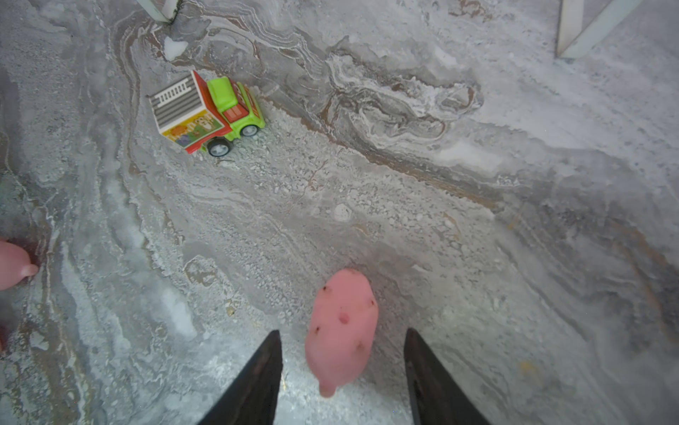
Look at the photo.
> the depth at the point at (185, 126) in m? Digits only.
0.129
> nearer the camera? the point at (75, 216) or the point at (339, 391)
point at (339, 391)
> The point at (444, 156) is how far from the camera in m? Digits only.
0.144
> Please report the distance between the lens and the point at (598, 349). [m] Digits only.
0.118
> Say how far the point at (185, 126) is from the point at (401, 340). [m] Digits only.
0.159
